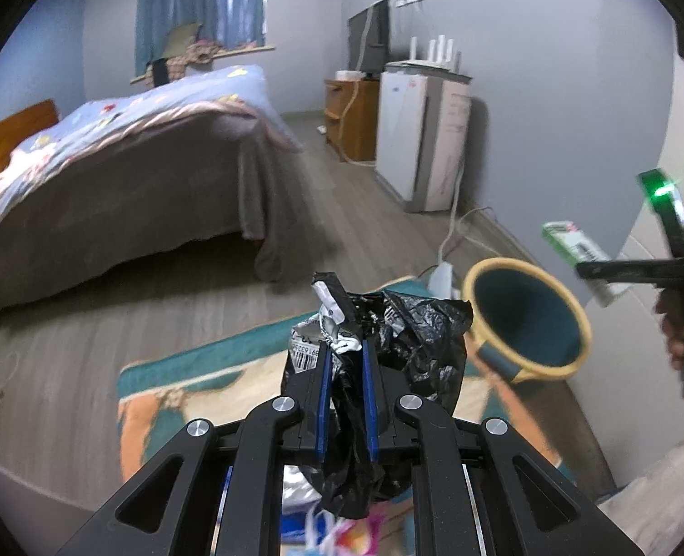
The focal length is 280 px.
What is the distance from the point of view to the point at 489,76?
2.414ft

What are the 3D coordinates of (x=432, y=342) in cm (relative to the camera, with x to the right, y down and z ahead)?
(4.4, 3.1, 12.9)

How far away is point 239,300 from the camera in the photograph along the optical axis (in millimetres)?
743

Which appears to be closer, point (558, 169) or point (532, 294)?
point (532, 294)

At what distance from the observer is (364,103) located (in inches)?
52.00

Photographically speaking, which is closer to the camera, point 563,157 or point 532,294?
point 532,294

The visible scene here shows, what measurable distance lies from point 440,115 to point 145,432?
115.8cm

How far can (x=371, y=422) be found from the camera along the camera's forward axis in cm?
7.2

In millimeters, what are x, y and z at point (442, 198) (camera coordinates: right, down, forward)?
(425, -336, 1096)

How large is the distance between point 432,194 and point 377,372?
1112mm

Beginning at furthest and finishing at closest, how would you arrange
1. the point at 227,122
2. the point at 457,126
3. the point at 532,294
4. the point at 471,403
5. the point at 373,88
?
the point at 373,88
the point at 457,126
the point at 227,122
the point at 532,294
the point at 471,403

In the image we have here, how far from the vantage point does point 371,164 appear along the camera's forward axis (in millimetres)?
1541

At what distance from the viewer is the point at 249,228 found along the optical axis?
67.8 centimetres

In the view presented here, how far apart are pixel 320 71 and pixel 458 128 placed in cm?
239.9

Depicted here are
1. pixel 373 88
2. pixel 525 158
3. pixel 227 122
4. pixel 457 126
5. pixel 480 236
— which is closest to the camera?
pixel 227 122

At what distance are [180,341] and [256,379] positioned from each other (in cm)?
43.8

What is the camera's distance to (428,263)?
876mm

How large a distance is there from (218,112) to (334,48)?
8.901ft

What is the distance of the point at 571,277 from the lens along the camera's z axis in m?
0.640

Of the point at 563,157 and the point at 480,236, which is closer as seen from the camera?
the point at 563,157

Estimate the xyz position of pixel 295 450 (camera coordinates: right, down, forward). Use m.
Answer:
(-0.012, 0.045, 0.062)

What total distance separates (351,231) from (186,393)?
0.801 metres

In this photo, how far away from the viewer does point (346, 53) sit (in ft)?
7.719
